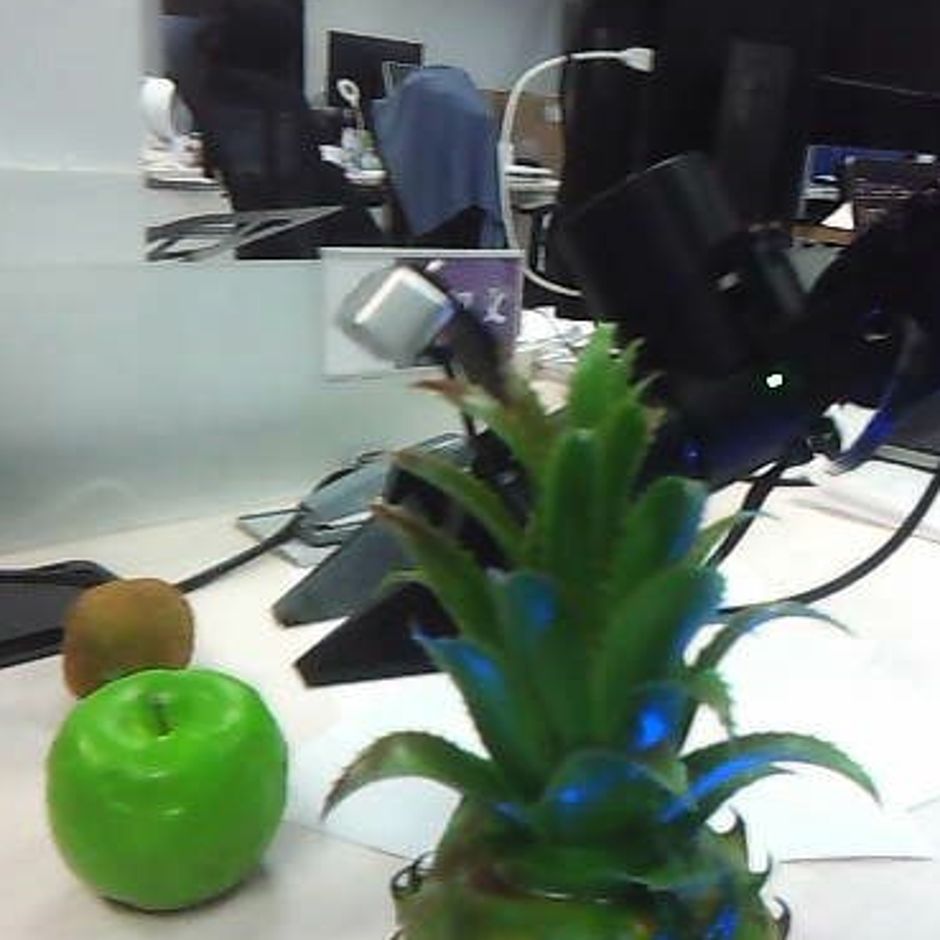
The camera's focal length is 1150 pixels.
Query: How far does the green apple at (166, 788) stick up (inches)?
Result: 2.7 inches
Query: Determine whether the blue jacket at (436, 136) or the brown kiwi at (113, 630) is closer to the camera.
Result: The brown kiwi
